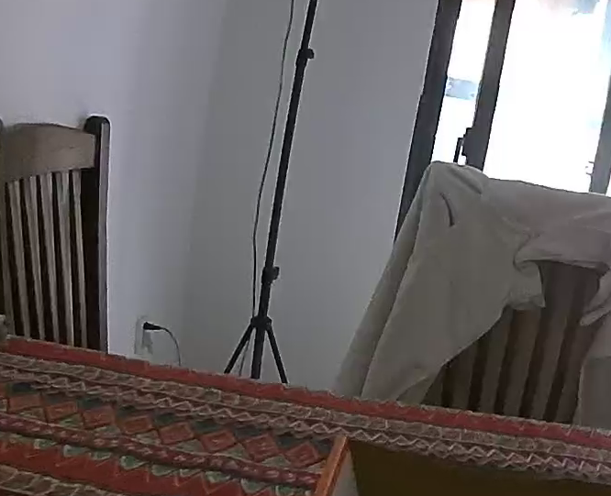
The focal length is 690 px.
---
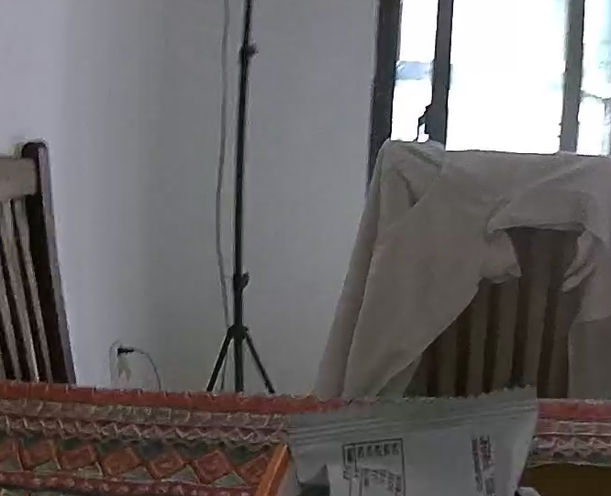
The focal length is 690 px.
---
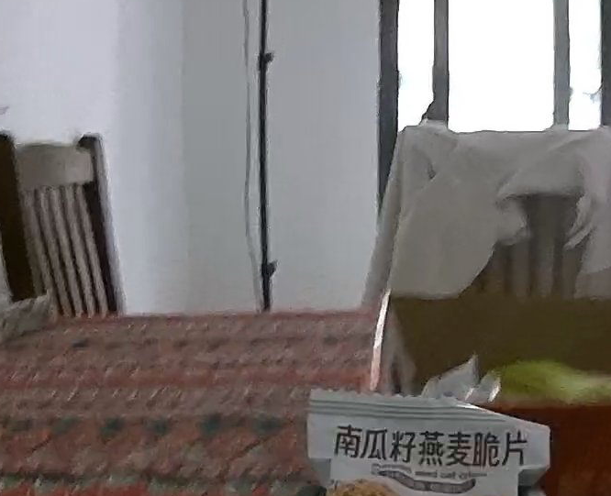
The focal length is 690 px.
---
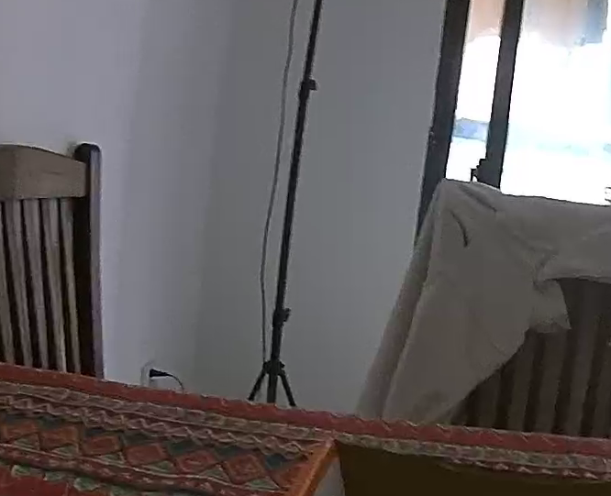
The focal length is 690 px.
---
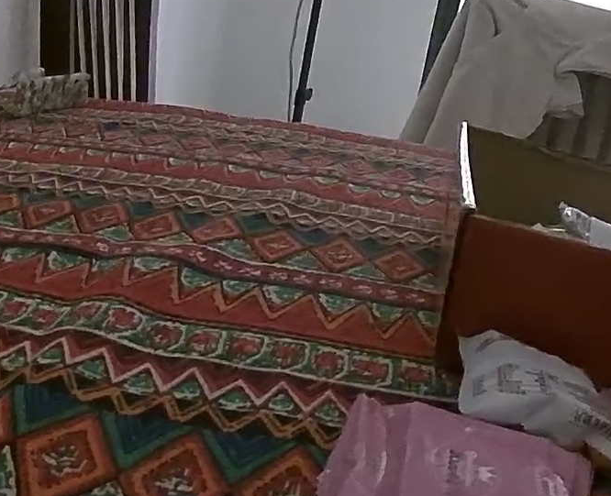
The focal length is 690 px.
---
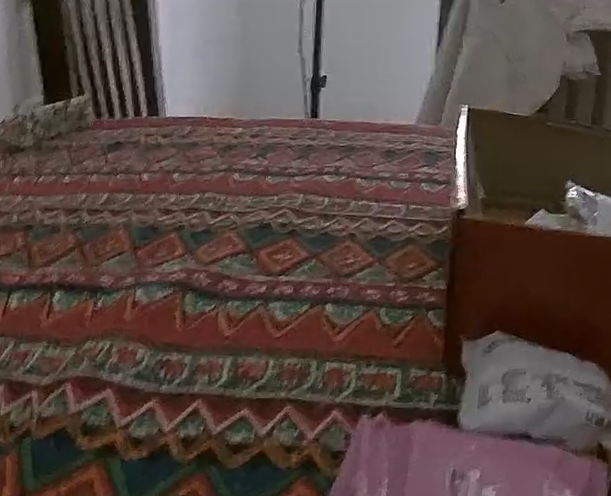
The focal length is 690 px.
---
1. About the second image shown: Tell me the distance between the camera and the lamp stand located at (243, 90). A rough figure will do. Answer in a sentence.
I'd estimate 168 cm.
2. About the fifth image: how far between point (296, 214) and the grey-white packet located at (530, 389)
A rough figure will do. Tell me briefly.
roughly 25 cm
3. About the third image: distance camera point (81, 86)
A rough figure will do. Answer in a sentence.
That's 124 cm.
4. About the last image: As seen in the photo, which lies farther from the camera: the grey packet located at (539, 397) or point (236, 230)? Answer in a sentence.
Point (236, 230) sits farther back.
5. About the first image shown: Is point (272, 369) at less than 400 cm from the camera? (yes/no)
Yes.
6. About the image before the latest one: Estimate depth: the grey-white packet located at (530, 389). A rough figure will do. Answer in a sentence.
I'd say 23 cm.
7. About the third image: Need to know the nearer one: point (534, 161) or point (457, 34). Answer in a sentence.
Point (534, 161) is closest.
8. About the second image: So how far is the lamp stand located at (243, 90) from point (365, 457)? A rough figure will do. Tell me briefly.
roughly 162 cm
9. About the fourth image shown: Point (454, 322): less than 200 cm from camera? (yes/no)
Yes.
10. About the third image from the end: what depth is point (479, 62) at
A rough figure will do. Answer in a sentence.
It's about 195 cm away.
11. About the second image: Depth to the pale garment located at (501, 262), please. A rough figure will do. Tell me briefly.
About 113 cm from the camera.
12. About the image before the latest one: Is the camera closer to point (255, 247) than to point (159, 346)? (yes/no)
No.
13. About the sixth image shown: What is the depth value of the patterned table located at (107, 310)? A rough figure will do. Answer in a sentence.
I'd estimate 33 cm.
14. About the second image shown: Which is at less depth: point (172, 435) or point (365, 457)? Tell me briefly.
Should be point (365, 457).
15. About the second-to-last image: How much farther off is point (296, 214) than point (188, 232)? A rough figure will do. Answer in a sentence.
Point (296, 214) sits 6 cm further back.
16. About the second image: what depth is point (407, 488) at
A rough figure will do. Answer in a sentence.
Its depth is about 13 cm.
